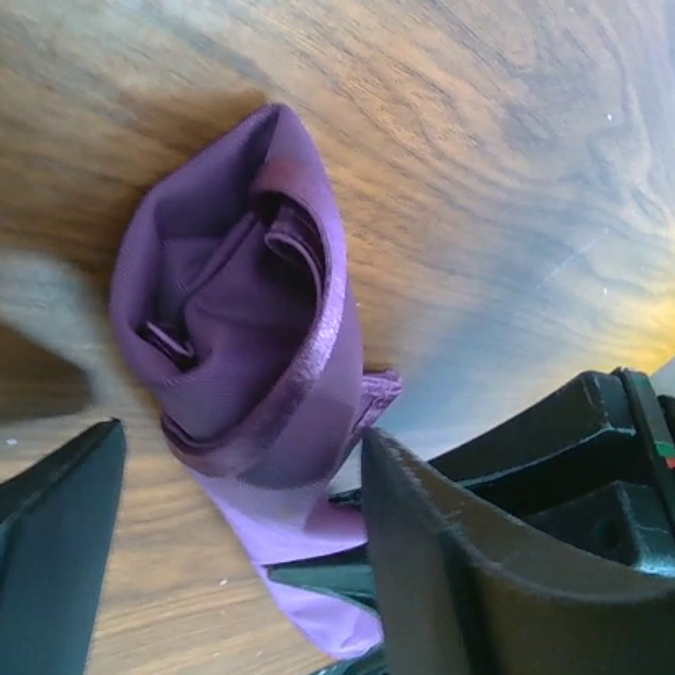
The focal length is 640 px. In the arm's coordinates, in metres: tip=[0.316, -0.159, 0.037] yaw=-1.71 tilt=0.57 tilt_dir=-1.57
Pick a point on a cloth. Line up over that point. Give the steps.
Cloth: at (234, 311)
Spot straight below the gripper: (240, 437)
Error right in the picture: about 0.002 m
Error up in the picture: about 0.037 m
Picture right, in the arm's axes = (cos(yaw), sin(yaw)) = (cos(-1.71), sin(-1.71)) = (-0.139, -0.990)
Picture up, in the arm's axes = (-sin(yaw), cos(yaw)) = (0.990, -0.139)
Move = error right * picture right + error up * picture up = 0.002 * (-0.139, -0.990) + 0.037 * (0.990, -0.139) = (0.036, -0.007) m
New position = tip + move = (0.316, -0.159) + (0.036, -0.007) = (0.352, -0.166) m
Distance to move = sqrt(0.036^2 + (-0.007)^2) = 0.037 m
Lined up already (within 0.02 m)? 0.037 >= 0.02, so no
